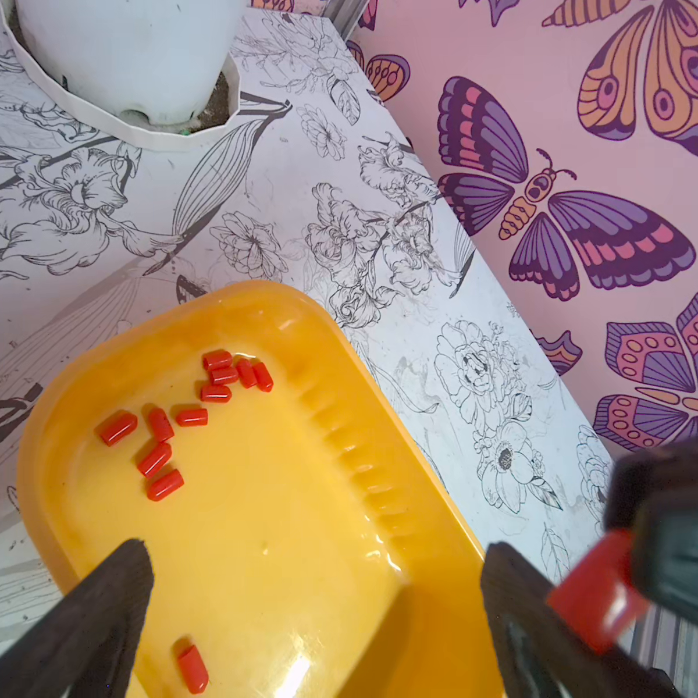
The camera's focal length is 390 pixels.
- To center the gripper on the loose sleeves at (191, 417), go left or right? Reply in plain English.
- Horizontally, the loose sleeves at (191, 417) are offset from the gripper to the left.
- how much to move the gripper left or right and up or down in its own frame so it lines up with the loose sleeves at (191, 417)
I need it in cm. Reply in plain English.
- Aligning the claw with the loose sleeves at (191, 417) in gripper coordinates takes 7.4 centimeters left and 5.0 centimeters down.
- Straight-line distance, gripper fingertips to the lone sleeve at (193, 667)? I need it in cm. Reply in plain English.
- The lone sleeve at (193, 667) lies roughly 14.5 centimeters from the fingertips.
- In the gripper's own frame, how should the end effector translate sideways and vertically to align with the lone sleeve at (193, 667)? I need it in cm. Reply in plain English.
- The alignment correction needed for the lone sleeve at (193, 667) in the tool frame is 6.0 centimeters left and 12.7 centimeters down.
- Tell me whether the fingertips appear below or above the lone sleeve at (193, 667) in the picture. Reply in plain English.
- The fingertips appear above the lone sleeve at (193, 667) in the picture.
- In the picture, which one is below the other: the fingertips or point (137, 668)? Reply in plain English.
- In the picture, point (137, 668) is below the fingertips.
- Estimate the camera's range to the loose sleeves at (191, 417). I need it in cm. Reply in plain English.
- The range from the camera to the loose sleeves at (191, 417) is 22.6 centimeters.
